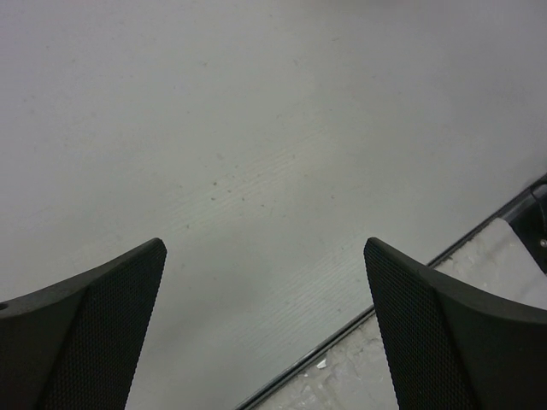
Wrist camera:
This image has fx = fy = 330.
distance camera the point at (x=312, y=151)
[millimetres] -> 360 millimetres
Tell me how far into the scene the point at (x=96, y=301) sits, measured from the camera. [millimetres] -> 95 millimetres
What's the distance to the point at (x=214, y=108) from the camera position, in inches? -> 13.8 inches
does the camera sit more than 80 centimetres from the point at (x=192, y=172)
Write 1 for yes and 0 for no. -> 0
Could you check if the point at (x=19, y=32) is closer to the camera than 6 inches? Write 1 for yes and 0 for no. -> 0
